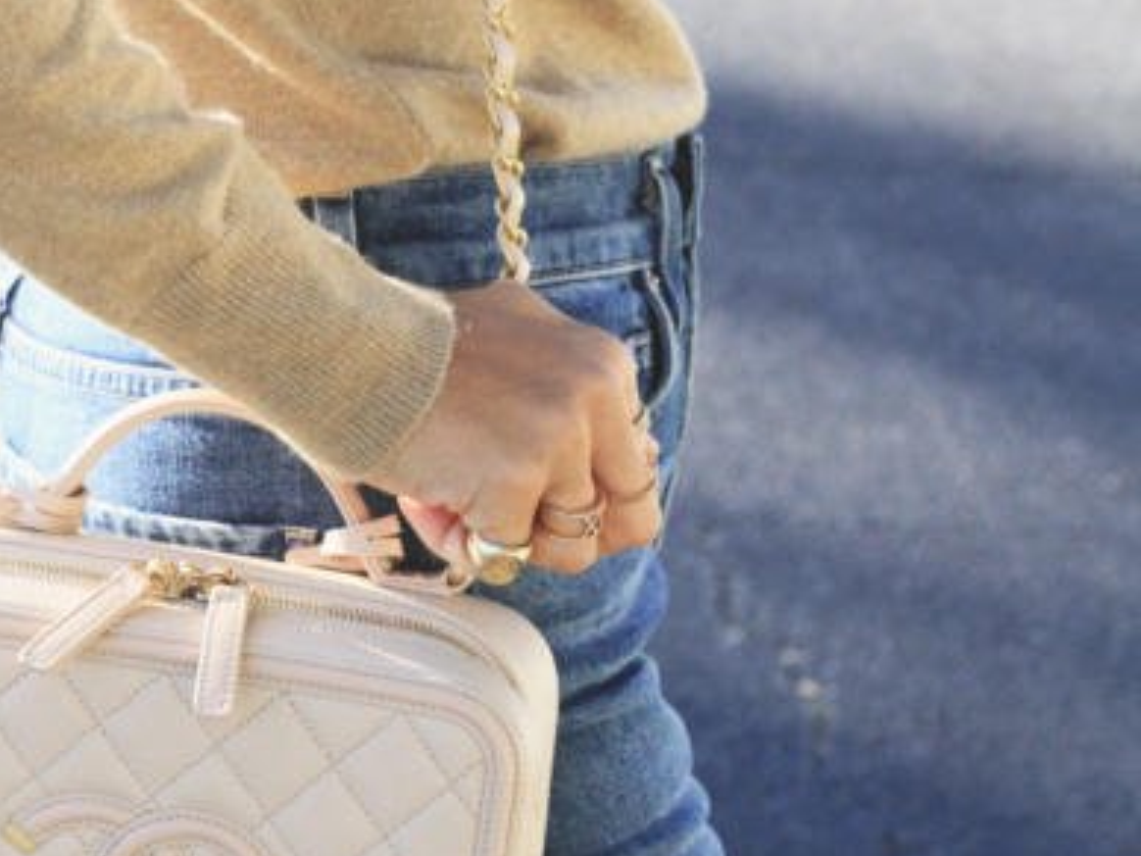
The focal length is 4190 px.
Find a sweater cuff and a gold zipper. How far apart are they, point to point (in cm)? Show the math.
Sweater cuff: at (304, 330), depth ~ 118.1 cm
Gold zipper: at (207, 578), depth ~ 123.6 cm
Offset across the image ~ 7.6 cm
Depth offset = 123.6 - 118.1 = 5.5 cm
Straight-line distance = sqrt(offset across the image**2 + depth offset**2) = sqrt(7.6**2 + 5.5**2) = 9.4 cm
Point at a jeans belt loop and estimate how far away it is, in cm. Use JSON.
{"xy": [692, 180], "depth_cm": 135.8}
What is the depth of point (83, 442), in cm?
126.4
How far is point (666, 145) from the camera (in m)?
1.331
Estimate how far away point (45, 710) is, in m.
1.242
